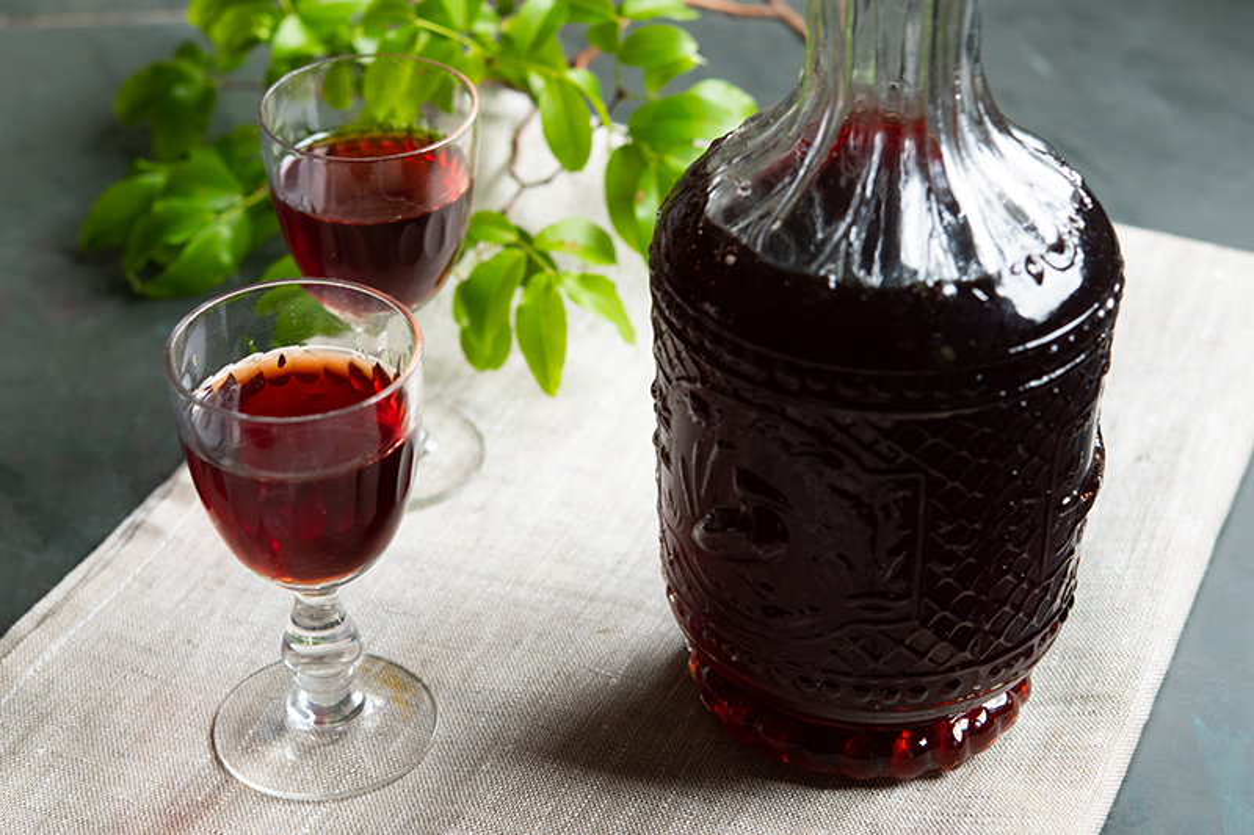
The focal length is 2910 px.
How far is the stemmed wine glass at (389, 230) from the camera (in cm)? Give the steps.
Opposite edges: (403, 57), (411, 508)
Real size ≈ 11.3 cm
Size in pixels = √((411 − 403)² + (508 − 57)²) = 451 px
Depth = focal length × real size ÷ size in pixels = 2910 × 11.3 ÷ 451 = 72.9 cm
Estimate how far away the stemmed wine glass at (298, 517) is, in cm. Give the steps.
Opposite edges: (279, 281), (344, 798)
Real size ≈ 11.7 cm
Size in pixels = √((344 − 279)² + (798 − 281)²) = 521 px
Depth = focal length × real size ÷ size in pixels = 2910 × 11.7 ÷ 521 = 65.3 cm
